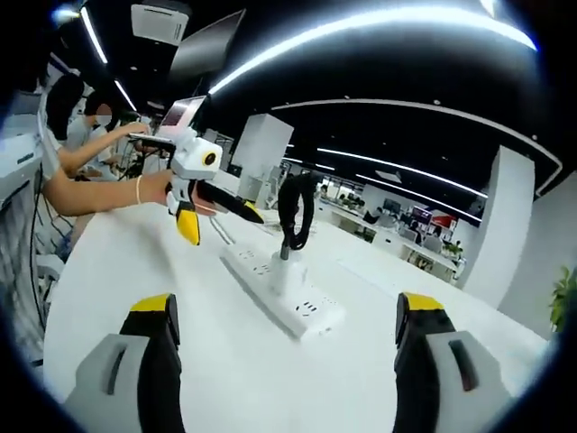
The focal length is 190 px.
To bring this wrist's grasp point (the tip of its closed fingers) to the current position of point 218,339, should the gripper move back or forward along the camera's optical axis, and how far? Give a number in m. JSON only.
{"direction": "forward", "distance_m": 0.021}

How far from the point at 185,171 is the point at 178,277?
16.1cm

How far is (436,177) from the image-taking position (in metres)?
3.470

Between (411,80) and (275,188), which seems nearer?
(411,80)

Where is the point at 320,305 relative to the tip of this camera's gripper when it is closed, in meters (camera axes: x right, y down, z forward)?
(0.029, 0.058, 0.088)

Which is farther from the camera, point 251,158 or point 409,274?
point 251,158

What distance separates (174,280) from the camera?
20.3cm

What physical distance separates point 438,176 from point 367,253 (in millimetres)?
4370

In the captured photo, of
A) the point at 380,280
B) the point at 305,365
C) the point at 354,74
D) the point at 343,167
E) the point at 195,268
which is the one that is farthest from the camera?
the point at 343,167

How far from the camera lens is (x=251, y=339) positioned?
165 mm

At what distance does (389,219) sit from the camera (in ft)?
10.014

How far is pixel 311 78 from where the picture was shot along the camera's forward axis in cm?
267.3

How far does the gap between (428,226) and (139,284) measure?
17.075 feet

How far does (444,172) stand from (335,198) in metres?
3.018

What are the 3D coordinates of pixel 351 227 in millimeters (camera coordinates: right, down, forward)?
(1125, 237, 3254)

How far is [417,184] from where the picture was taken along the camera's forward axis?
169.74 inches

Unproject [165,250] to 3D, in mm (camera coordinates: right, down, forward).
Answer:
(-198, 58, 258)

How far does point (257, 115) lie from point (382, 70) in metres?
3.713

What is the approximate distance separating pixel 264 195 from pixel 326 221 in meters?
1.599

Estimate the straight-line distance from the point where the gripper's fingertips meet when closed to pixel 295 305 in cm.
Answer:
9.8

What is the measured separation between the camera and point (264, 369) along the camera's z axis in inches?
5.18

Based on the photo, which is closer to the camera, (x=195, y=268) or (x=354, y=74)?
(x=195, y=268)

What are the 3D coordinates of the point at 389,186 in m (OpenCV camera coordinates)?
(2.824, -0.781, 4.694)

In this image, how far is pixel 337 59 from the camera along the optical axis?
6.493 ft

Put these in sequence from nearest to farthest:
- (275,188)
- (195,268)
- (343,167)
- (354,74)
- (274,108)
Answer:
1. (195,268)
2. (354,74)
3. (275,188)
4. (274,108)
5. (343,167)

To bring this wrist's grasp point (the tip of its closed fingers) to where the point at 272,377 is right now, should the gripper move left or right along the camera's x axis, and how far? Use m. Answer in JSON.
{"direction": "left", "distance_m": 0.025}

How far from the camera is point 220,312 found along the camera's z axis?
0.189 meters
